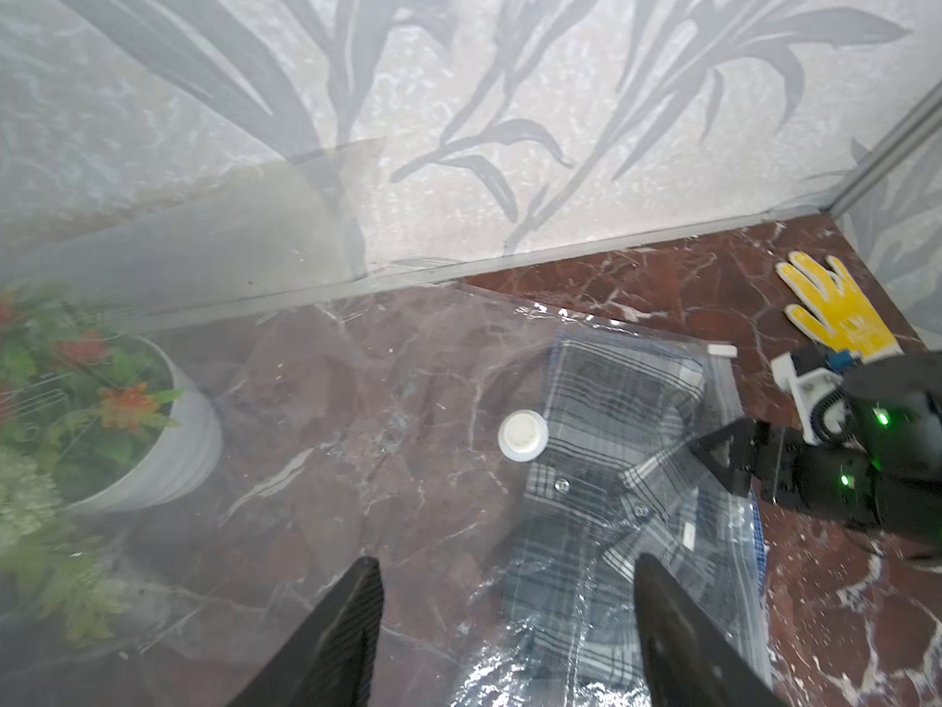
Q1. What is the remaining forward travel for the fingers to reach the grey plaid shirt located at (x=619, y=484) in inches? Roughly is fine. Spell it out.
A1. Ten inches

Q2. What's the left-right separation from the fingertips to the grey plaid shirt in inches? Roughly is fine. Spell it out.
A2. Five inches to the right

